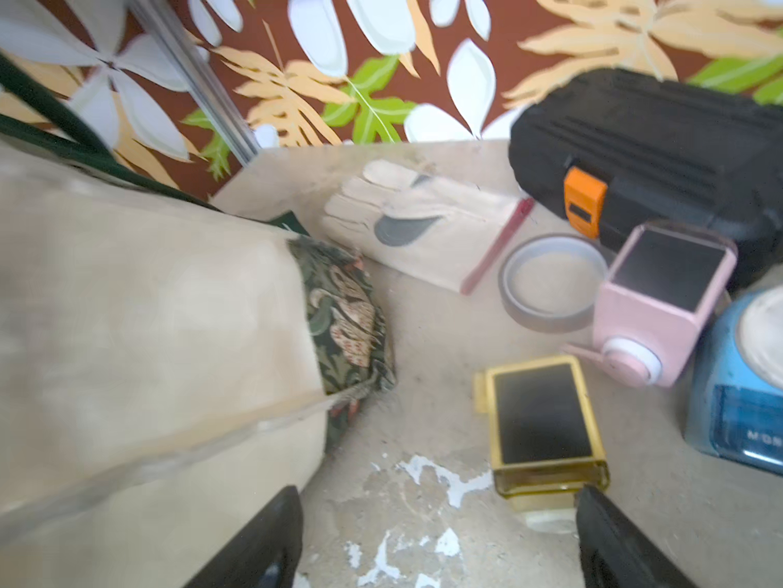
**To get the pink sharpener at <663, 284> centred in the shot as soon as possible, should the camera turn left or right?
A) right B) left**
A

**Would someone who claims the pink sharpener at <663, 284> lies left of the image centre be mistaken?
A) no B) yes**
B

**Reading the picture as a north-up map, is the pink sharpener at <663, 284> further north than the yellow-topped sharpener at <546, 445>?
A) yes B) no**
A

